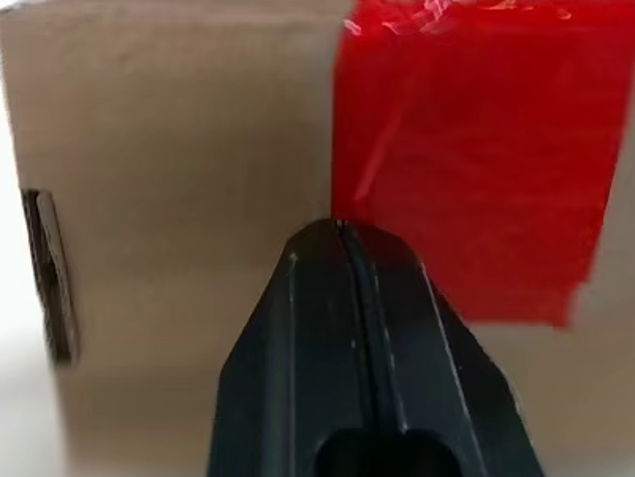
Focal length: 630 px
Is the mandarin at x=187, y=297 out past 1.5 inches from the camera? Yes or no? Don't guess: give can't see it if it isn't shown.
can't see it
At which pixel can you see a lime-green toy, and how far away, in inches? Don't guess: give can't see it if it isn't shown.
can't see it
